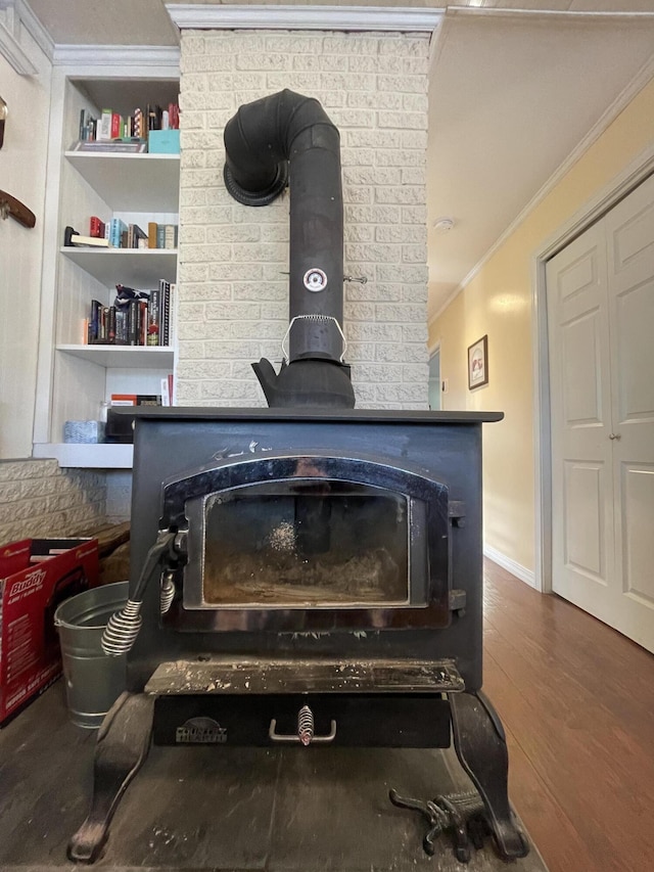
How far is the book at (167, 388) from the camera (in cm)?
168.8
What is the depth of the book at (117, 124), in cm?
170.6
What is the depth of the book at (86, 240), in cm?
166.2
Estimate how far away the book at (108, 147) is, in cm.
164.4
